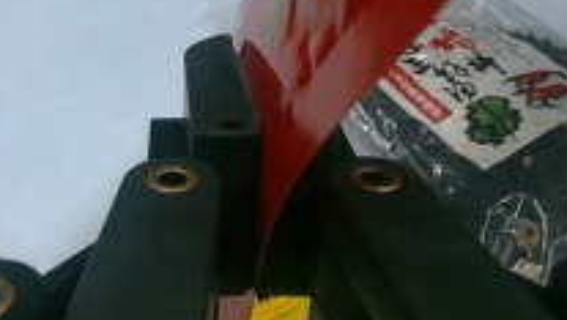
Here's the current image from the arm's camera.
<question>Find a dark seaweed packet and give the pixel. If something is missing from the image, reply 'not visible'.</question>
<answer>[535, 113]</answer>
